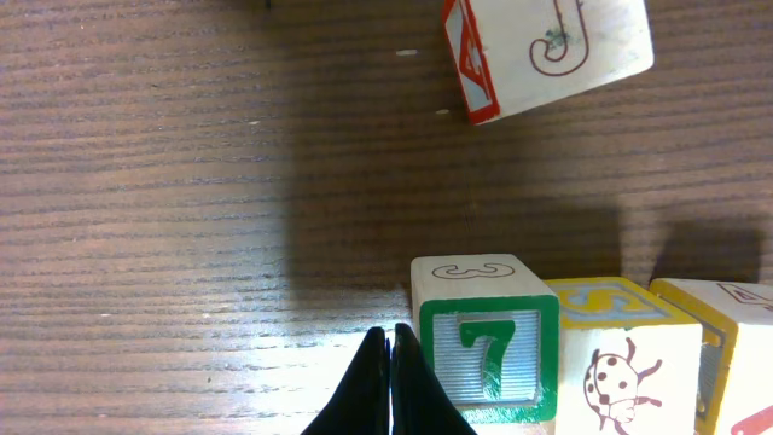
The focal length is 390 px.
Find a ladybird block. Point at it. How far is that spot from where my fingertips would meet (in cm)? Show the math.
Where the fingertips would meet: at (382, 359), depth ≈ 9.5 cm
Ladybird block: at (629, 337), depth ≈ 8.4 cm
Forward = object depth - fingertip depth = 8.4 - 9.5 = -1.1 cm
Right of the fingertips ≈ 5.3 cm
Down from the fingertips ≈ -0.9 cm
Total distance = sqrt(forward^2 + right^2 + down^2) = sqrt((-1.1)^2 + 5.3^2 + (-0.9)^2) = 5.5 cm
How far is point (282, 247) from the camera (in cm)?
11.2
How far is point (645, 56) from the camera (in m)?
0.072
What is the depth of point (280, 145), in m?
0.107
